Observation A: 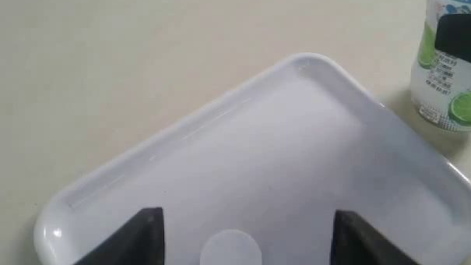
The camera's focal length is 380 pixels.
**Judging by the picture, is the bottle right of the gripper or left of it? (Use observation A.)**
Right

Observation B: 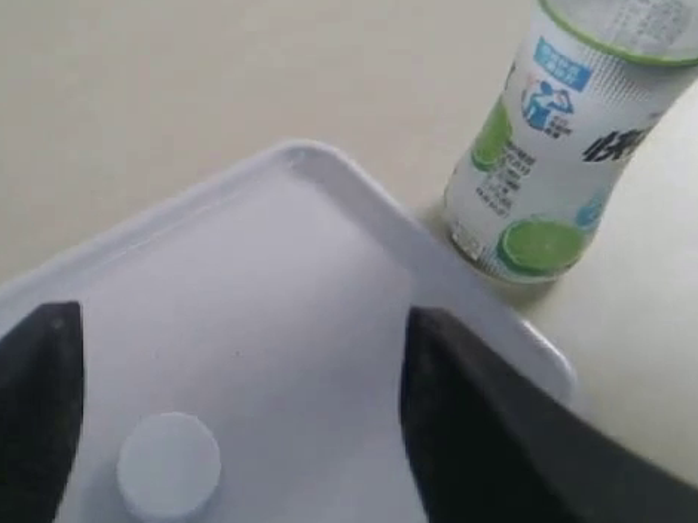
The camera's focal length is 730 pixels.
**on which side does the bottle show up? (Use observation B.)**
Right

